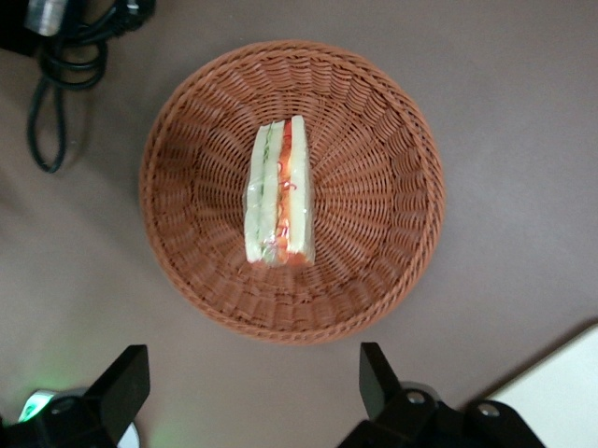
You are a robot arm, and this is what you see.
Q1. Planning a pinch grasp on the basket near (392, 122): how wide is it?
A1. 29 cm

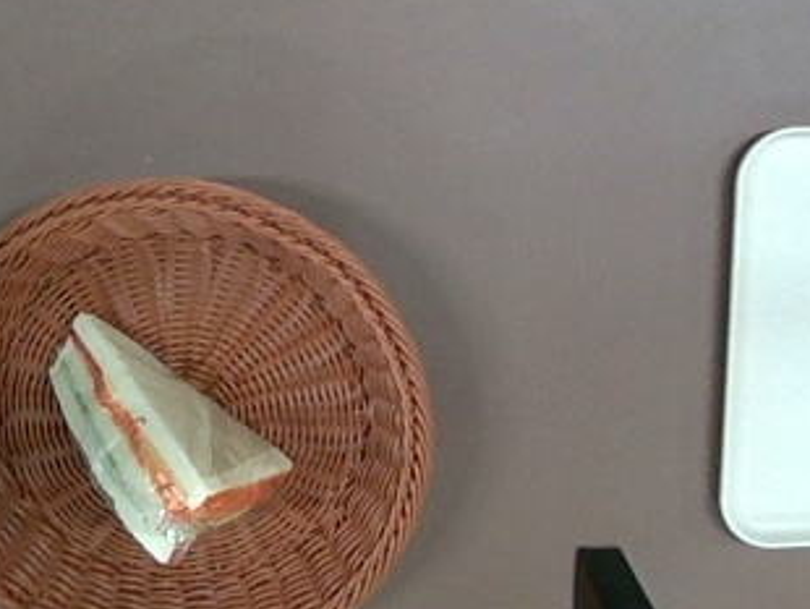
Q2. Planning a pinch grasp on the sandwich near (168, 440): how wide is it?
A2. 7 cm

